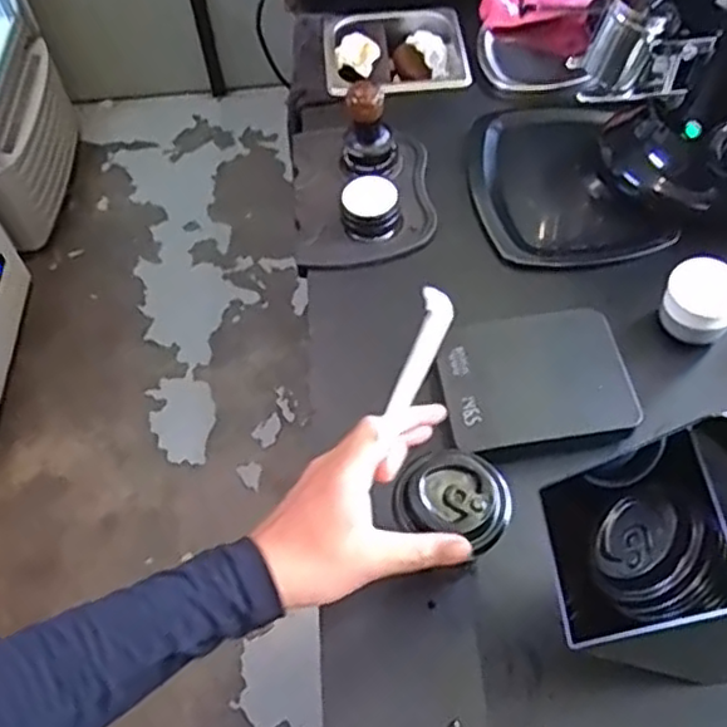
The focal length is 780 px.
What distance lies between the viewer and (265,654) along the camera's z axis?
148.5 centimetres

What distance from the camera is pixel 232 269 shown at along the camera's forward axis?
208.3cm

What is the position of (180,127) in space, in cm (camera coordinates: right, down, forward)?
(-57.6, -74.1, 243.9)

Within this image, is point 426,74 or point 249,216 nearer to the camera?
point 426,74

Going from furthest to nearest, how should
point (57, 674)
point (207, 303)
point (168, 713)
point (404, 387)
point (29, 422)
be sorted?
point (207, 303) → point (29, 422) → point (168, 713) → point (404, 387) → point (57, 674)

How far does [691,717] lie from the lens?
0.55m

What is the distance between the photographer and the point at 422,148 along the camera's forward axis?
890 millimetres

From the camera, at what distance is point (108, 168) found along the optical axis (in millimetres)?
2358

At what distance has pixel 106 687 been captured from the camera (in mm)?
414

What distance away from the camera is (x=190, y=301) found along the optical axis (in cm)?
203.7

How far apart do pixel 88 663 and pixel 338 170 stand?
24.76 inches

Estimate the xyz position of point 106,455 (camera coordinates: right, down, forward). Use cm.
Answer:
(-58.5, 20.8, 176.0)

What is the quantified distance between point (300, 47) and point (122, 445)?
107.0cm

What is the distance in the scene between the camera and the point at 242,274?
207.6 centimetres

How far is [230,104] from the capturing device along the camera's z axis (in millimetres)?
2464

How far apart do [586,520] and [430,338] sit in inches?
6.10

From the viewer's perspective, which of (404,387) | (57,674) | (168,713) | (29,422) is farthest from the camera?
(29,422)

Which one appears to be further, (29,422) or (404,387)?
(29,422)

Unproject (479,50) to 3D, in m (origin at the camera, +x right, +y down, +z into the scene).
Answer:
(0.149, -0.404, 1.007)

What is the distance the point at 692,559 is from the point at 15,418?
1707 millimetres

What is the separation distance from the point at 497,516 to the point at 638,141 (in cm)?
48.5

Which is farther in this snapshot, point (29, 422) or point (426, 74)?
point (29, 422)

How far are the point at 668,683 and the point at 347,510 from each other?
27.8cm
